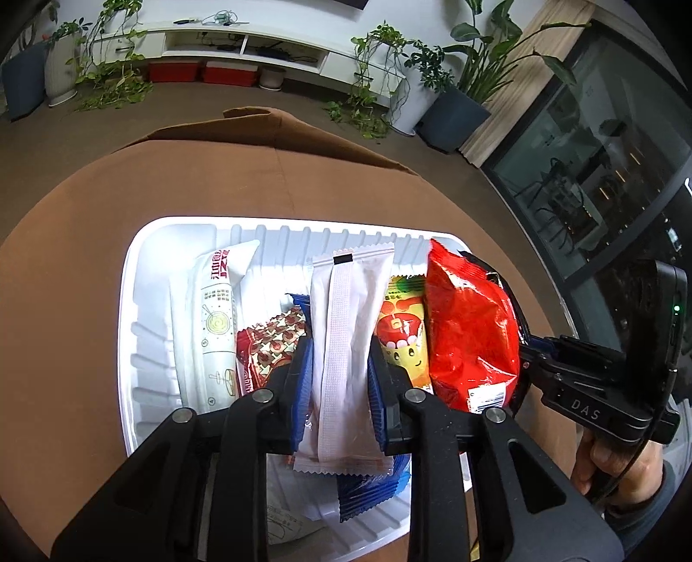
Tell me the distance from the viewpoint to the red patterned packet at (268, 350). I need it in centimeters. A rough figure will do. 12 centimeters.
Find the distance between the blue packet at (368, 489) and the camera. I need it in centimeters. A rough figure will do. 9 centimeters.
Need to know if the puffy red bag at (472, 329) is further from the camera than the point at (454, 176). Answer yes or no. No.
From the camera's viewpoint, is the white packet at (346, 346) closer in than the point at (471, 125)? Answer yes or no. Yes.
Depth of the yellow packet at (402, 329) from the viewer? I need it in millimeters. 135 millimeters.
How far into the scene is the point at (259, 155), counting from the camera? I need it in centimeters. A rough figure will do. 23 centimeters.
